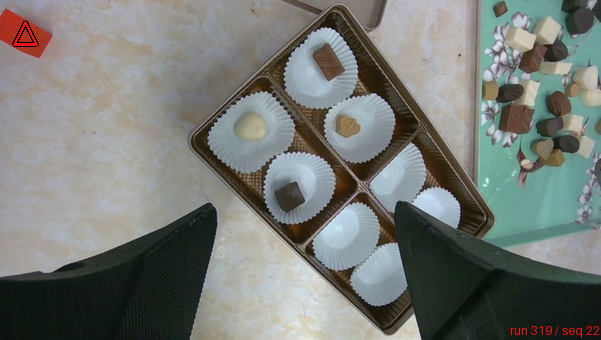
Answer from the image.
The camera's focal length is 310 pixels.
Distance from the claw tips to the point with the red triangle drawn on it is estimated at 28.8 cm.
